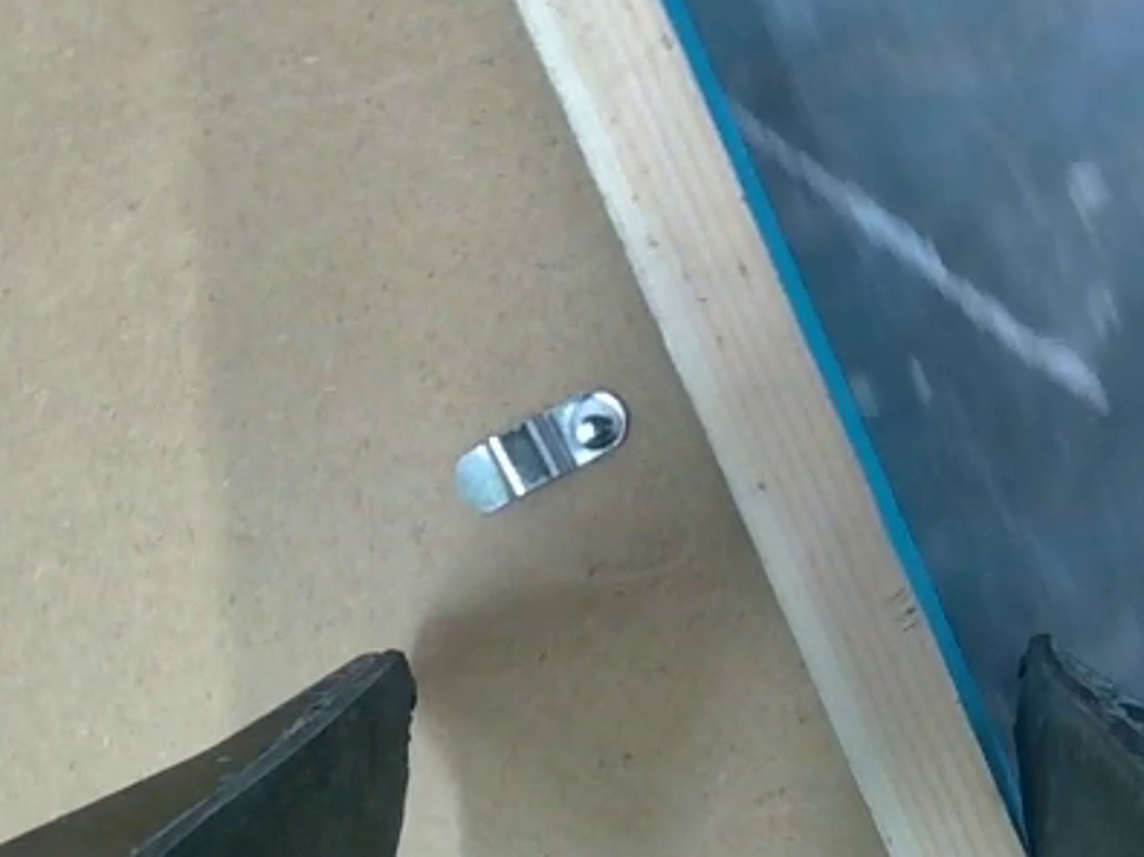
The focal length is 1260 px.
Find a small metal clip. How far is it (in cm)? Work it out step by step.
Position in the image: (572, 432)
Endpoints: (459, 490), (624, 407)
Apparent span = sqrt((624 - 459)**2 + (490 - 407)**2) = 185 px
True span ~ 2.4 cm
Depth = focal length * true span / apparent span = 1260 * 2.4 / 185 = 16.3 cm
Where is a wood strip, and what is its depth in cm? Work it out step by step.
Position in the image: (861, 661)
Endpoints: (754, 541), (868, 491)
Apparent span = sqrt((868 - 754)**2 + (541 - 491)**2) = 124 px
True span ~ 1.5 cm
Depth = focal length * true span / apparent span = 1260 * 1.5 / 124 = 15.2 cm
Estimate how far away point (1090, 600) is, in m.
0.152
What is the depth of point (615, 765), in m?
0.162
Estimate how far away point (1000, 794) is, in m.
0.148
